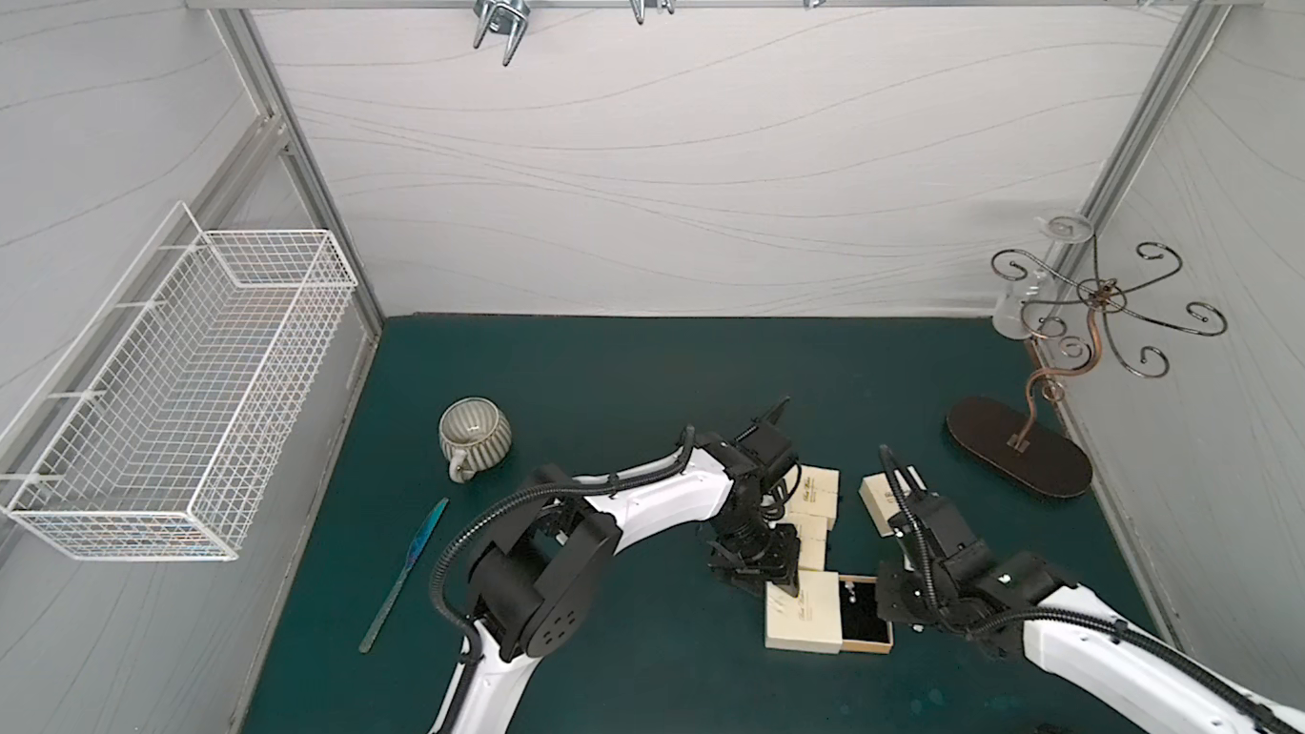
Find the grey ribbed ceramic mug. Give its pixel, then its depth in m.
(475, 429), 1.074 m
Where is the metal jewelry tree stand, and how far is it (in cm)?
(1077, 301), 82.4 cm
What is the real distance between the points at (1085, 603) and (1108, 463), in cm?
65.3
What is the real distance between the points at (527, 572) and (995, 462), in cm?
76.3
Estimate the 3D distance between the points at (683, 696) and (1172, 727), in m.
0.51
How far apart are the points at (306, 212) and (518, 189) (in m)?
0.32
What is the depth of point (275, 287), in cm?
82.6
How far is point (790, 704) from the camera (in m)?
0.83
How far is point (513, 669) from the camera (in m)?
0.56
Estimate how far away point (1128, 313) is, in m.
0.81
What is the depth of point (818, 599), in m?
0.89
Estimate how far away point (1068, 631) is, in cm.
54.5
